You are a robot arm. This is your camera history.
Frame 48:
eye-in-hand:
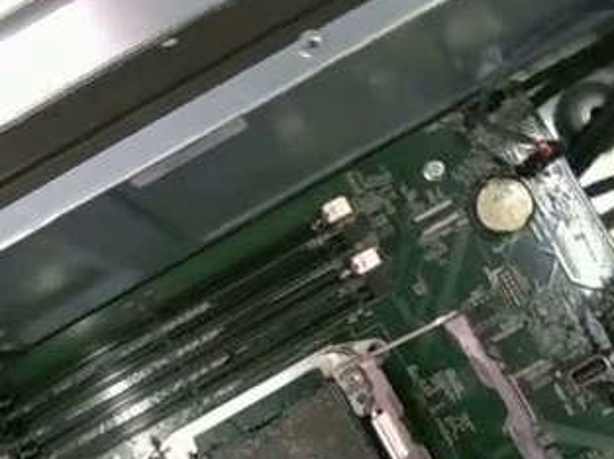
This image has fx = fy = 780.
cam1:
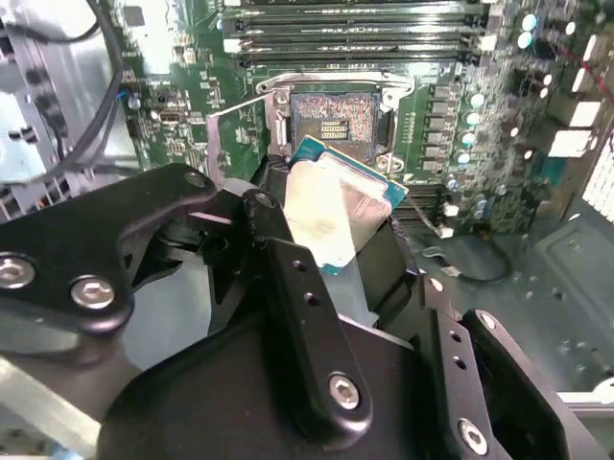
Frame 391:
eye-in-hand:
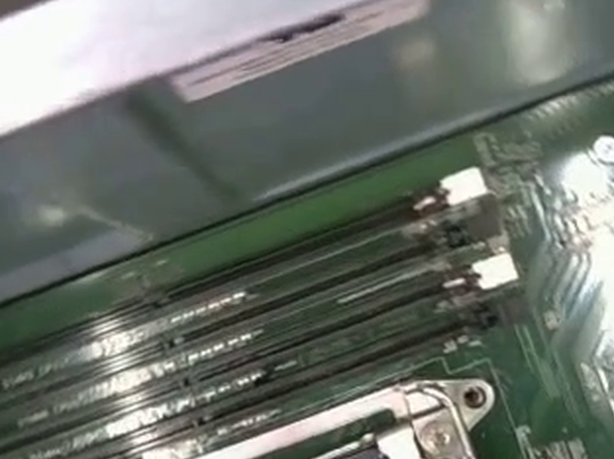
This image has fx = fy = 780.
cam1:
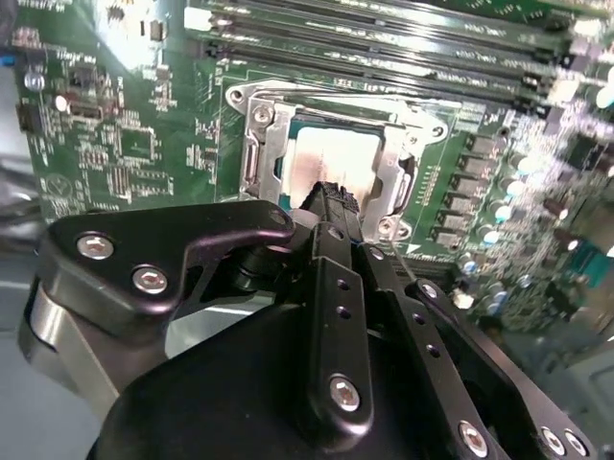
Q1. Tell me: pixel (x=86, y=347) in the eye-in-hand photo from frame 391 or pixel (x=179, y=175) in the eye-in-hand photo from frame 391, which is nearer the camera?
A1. Pixel (x=179, y=175) in the eye-in-hand photo from frame 391, I think.

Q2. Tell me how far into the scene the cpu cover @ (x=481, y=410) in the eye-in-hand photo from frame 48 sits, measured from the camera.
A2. Depth: 0.278 metres.

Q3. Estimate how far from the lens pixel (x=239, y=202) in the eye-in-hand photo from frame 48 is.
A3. It's about 0.261 metres away.

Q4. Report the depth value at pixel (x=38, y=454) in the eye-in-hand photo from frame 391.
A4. Its depth is about 0.191 metres.

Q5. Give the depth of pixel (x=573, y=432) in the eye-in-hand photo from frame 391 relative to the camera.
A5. Roughly 0.192 metres from the viewpoint.

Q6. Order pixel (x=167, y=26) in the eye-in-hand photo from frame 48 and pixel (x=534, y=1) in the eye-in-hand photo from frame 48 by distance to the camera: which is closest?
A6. The nearer one is pixel (x=534, y=1) in the eye-in-hand photo from frame 48.

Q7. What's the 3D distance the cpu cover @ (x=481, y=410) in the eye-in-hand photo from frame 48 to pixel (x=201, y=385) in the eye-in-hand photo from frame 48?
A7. Around 0.102 metres, point to point.

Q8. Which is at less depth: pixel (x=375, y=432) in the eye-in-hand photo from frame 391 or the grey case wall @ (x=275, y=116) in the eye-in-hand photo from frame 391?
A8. The grey case wall @ (x=275, y=116) in the eye-in-hand photo from frame 391, by the look of it.

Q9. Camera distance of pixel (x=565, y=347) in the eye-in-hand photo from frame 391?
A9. About 0.193 metres from the camera.

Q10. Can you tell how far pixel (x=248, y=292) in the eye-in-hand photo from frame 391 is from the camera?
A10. Pixel (x=248, y=292) in the eye-in-hand photo from frame 391 sits about 0.194 metres away.

